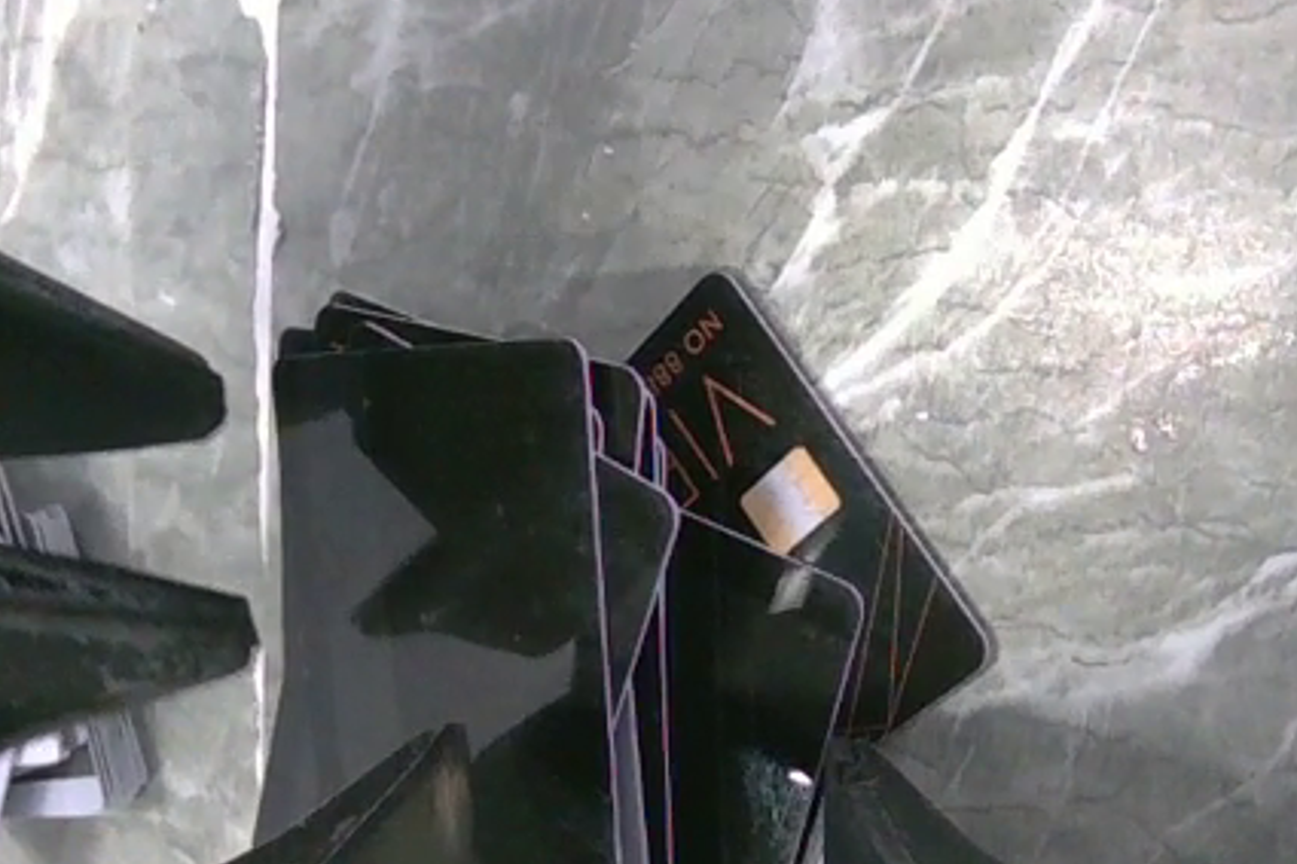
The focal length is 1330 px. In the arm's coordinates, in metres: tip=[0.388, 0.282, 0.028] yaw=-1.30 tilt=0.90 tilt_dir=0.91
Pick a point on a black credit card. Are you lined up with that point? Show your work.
Black credit card: pixel (770, 468)
Going straight down, the gripper lands at: (652, 760)
Offset right in the picture ≈ 0.007 m
Offset up in the picture ≈ 0.032 m
Picture right, in the arm's axes = (cos(yaw), sin(yaw)) = (cos(-1.30), sin(-1.30)) = (0.267, -0.964)
Picture up, in the arm's axes = (-sin(yaw), cos(yaw)) = (0.964, 0.267)
Move = offset right × picture right + offset up × picture up = 0.007 × (0.267, -0.964) + 0.032 × (0.964, 0.267) = (0.033, 0.002) m
New position = tip + move = (0.388, 0.282) + (0.033, 0.002) = (0.421, 0.284) m
Distance to move = √(0.033² + 0.002²) = 0.033 m
Lined up (within 0.02 m)? 0.033 ≥ 0.02, so no
